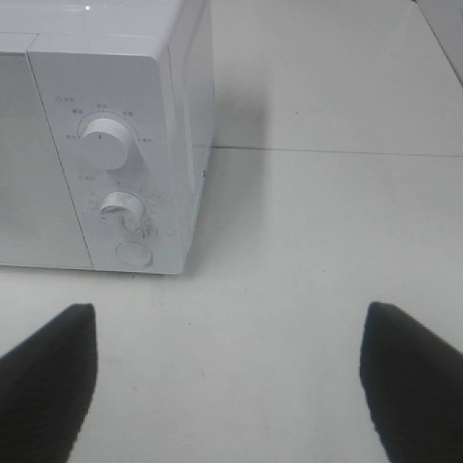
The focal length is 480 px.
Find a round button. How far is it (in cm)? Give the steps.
Position in the image: (134, 255)
Opposite edges: (117, 254), (151, 254)
Apparent size = 151 − 117 = 34 px
Physical size ≈ 3.5 cm
Depth = focal length × physical size / apparent size = 480 × 3.5 / 34 = 49.4 cm
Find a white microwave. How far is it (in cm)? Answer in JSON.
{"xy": [57, 107], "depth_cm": 36.3}
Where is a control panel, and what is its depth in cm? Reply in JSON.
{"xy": [138, 101], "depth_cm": 35.4}
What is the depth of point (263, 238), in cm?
54.5
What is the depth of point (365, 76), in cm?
81.7
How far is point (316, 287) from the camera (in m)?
0.493
